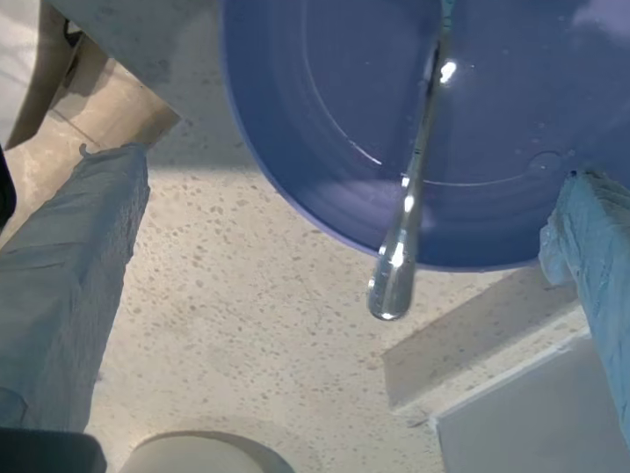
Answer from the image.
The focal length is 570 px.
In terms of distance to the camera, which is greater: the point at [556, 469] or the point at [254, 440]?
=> The point at [254, 440], by depth.
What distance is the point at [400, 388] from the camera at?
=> About 30.2 centimetres from the camera.
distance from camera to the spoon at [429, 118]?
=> 23.5 centimetres from the camera.
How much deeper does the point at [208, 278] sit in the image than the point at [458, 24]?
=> By about 7.5 centimetres.
